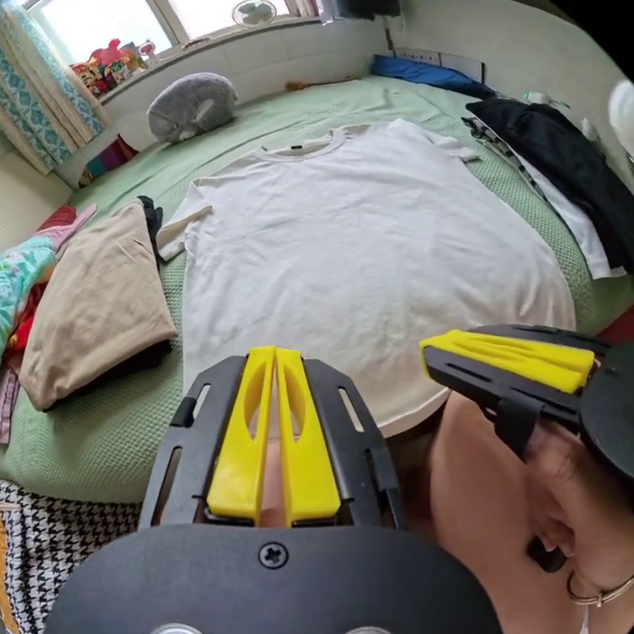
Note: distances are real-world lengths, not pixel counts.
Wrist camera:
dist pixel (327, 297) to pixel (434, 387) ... 0.146 metres
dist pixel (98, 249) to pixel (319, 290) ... 0.385 metres
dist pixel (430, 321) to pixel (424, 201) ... 0.197 metres
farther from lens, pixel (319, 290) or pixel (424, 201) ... Pixel (424, 201)
